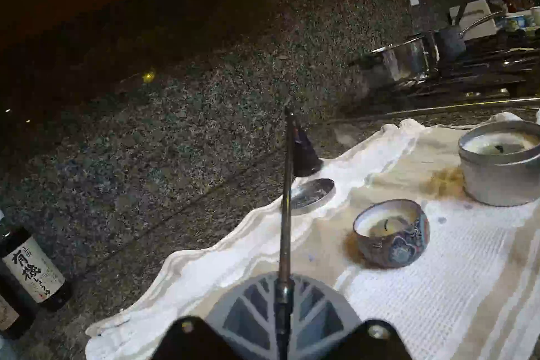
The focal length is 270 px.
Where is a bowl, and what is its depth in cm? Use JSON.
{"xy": [399, 246], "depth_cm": 20.0}
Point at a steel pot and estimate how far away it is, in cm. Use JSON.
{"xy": [504, 156], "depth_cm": 20.0}
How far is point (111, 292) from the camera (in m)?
0.396
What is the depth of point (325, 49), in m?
0.786
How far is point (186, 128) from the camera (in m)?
0.595
